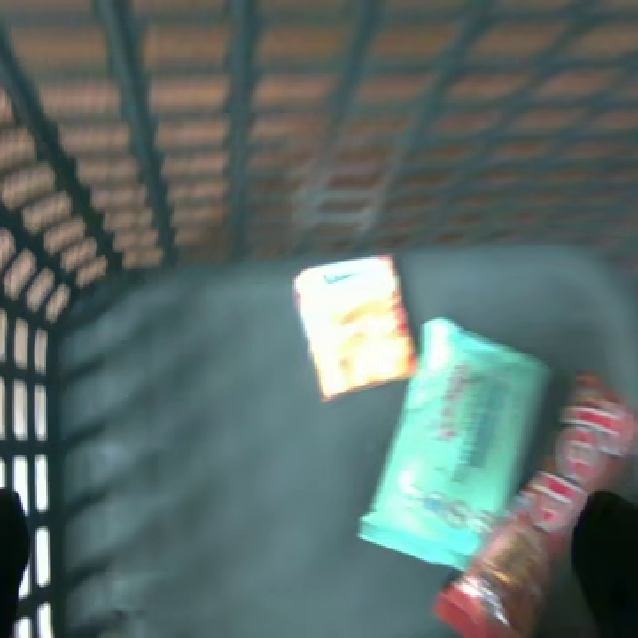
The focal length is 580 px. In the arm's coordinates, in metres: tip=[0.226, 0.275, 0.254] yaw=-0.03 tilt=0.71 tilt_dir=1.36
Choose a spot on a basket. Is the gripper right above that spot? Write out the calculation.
Basket: at (185, 488)
Where the gripper would land: (230, 478)
Gap right in the image ~ -0.025 m
Gap up in the image ~ -0.005 m
Image right, in the arm's axes = (cos(yaw), sin(yaw)) = (cos(-0.03), sin(-0.03)) = (1.000, -0.030)
Image up, in the arm's axes = (-sin(yaw), cos(yaw)) = (0.030, 1.000)
Move = gap right * image right + gap up * image up = -0.025 * (1.000, -0.030) + (-0.005) * (0.030, 1.000) = (-0.025, -0.004) m
New position = tip + move = (0.226, 0.275) + (-0.025, -0.004) = (0.201, 0.271) m
Length of the move = sqrt((-0.025)**2 + (-0.004)**2) = 0.025 m
Lined up (within 0.02 m)? 0.025 >= 0.02, so no
